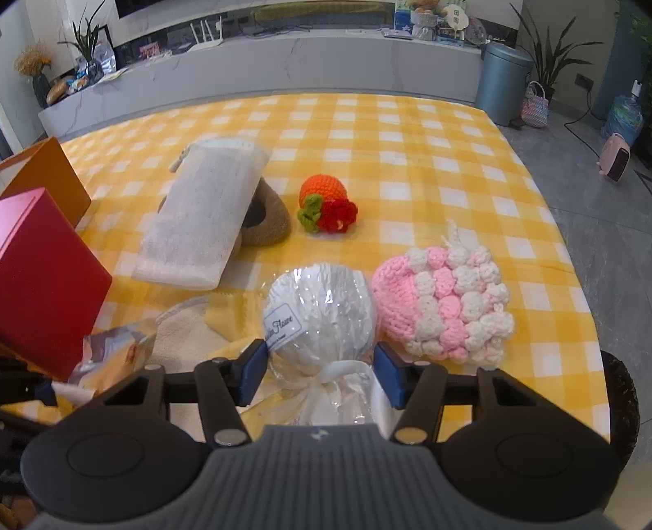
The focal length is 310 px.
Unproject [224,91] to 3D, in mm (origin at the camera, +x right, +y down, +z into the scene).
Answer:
(-563, -975, 1455)

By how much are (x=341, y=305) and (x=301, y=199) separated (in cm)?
14.9

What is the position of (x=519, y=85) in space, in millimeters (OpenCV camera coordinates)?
(902, -843, 1039)

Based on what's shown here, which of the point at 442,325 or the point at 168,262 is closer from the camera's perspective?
the point at 442,325

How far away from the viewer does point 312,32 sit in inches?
49.63

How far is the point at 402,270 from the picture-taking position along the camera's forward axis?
0.209 metres

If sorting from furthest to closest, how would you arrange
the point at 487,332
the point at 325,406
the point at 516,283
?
the point at 516,283 → the point at 487,332 → the point at 325,406

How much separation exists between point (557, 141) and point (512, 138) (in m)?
0.373

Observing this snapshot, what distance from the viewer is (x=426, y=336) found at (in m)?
0.171

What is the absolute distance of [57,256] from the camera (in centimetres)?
17.2

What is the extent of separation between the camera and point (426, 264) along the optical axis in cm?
20.5

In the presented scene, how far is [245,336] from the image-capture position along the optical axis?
201 mm

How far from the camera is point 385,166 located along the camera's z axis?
319 millimetres

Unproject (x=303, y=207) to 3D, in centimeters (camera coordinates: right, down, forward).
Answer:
(-1.9, -4.8, 25.3)

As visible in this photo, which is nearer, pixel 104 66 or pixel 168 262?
pixel 168 262

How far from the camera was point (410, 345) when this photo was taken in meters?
0.175

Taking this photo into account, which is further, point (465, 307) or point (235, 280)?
point (235, 280)

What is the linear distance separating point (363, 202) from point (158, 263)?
18.9 cm

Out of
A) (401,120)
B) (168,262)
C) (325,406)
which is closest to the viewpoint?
(325,406)

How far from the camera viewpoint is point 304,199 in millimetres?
251

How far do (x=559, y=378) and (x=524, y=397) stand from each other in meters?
0.180

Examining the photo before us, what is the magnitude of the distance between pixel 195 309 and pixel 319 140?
0.248 meters

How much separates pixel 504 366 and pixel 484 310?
54 mm
